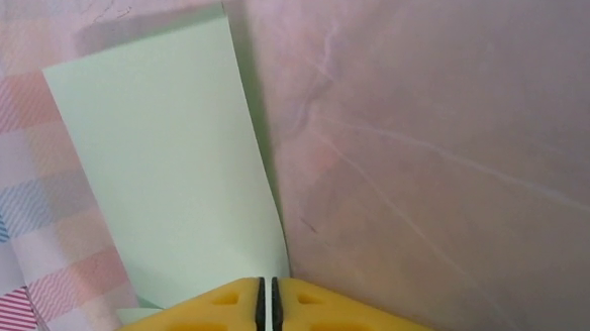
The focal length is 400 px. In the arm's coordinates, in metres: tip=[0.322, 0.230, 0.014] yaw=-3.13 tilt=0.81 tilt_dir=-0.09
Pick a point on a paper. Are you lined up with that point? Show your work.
Paper: pixel (166, 168)
Where the gripper would land if lowered vertically: (283, 288)
Gap right in the picture: about -0.044 m
Gap up in the picture: about 0.019 m
Picture right, in the arm's axes = (cos(yaw), sin(yaw)) = (cos(-3.13), sin(-3.13)) = (-1.000, -0.012)
Picture up, in the arm's axes = (-sin(yaw), cos(yaw)) = (0.012, -1.000)
Move = gap right * picture right + gap up * picture up = -0.044 * (-1.000, -0.012) + 0.019 * (0.012, -1.000) = (0.044, -0.018) m
New position = tip + move = (0.322, 0.230) + (0.044, -0.018) = (0.366, 0.212) m
Distance to move = sqrt(0.044^2 + (-0.018)^2) = 0.048 m
Lined up (within 0.02 m)? 0.048 >= 0.02, so no
